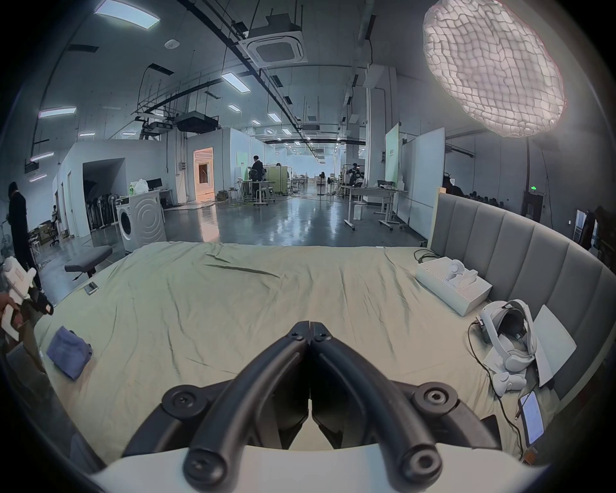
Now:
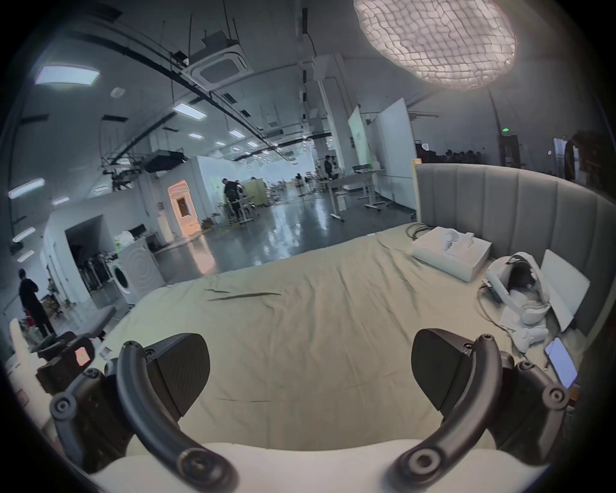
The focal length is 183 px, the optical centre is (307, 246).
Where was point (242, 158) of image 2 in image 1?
[272, 142]
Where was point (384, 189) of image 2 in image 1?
[402, 210]
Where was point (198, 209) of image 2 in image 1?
[217, 179]
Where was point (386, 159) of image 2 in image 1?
[412, 182]
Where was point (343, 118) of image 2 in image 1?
[381, 132]
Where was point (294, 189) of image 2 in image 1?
[314, 186]
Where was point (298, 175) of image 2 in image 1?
[322, 174]
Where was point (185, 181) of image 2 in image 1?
[212, 148]
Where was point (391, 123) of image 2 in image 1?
[426, 149]
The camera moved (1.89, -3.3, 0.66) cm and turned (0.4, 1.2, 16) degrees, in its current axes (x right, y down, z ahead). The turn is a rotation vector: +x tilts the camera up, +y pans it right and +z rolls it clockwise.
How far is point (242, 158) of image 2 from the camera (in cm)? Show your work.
In image 1: (272, 142)
Lens distortion: too large to triangulate
Depth by eye ≈ 641.9 cm
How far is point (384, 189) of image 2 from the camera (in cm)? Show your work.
In image 1: (402, 210)
Lens distortion: too large to triangulate
Depth by eye ≈ 368.4 cm
